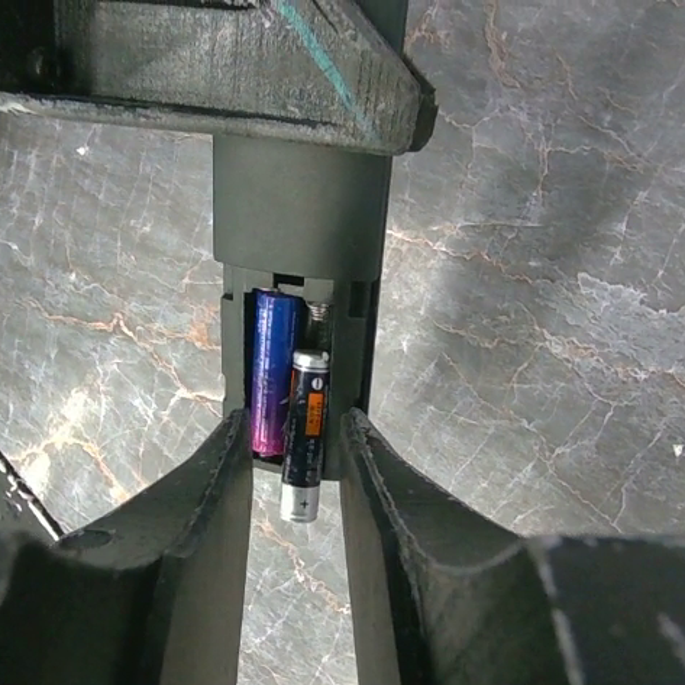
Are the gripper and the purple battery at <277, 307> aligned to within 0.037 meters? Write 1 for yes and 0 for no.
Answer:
1
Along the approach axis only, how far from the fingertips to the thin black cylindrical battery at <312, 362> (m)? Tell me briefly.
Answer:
Around 0.008 meters to go.
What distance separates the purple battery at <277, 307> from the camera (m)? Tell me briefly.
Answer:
It's roughly 0.142 meters from the lens.
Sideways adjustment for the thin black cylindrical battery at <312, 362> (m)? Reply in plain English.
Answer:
For the thin black cylindrical battery at <312, 362>: 0.004 meters to the right.
